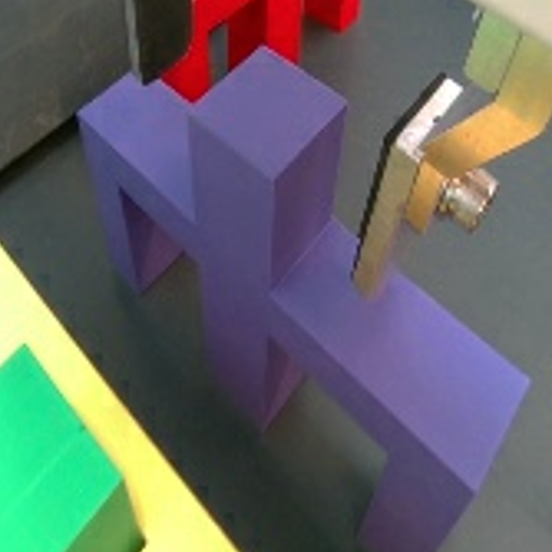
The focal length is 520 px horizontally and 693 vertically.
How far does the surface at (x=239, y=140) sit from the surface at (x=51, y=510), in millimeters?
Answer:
approximately 75 mm
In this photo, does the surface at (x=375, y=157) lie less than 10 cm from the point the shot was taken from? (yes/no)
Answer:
no
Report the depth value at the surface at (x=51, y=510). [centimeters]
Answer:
approximately 10.0 cm
